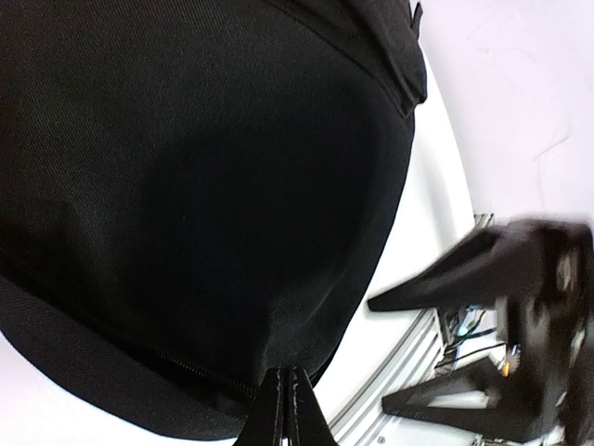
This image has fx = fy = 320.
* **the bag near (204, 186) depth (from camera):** 13 centimetres.
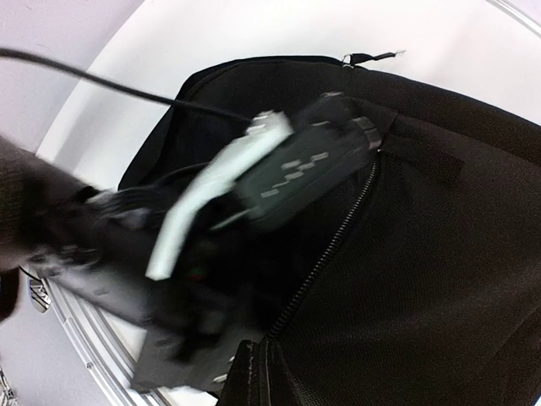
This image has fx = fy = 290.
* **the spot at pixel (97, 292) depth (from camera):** 11 centimetres.
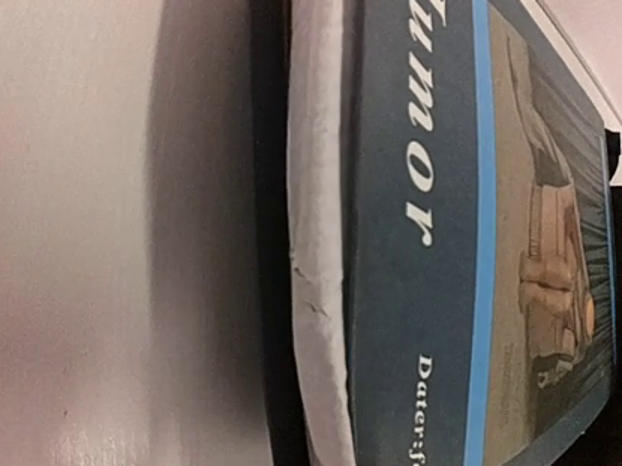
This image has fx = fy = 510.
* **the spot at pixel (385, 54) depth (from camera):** 9 centimetres.
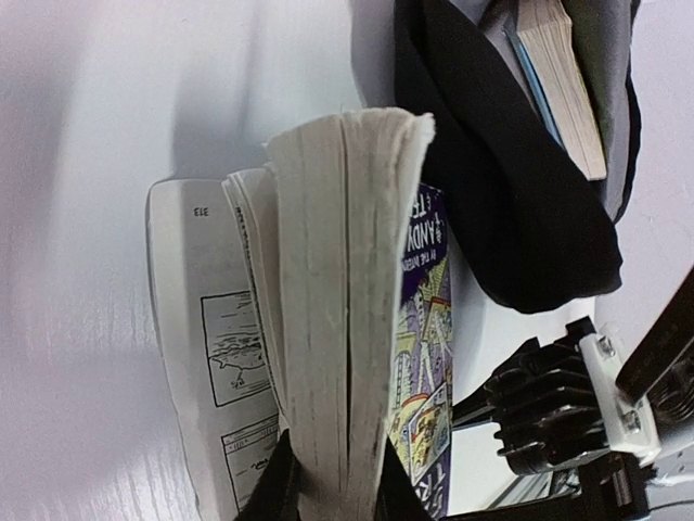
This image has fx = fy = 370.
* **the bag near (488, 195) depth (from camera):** 16 centimetres.
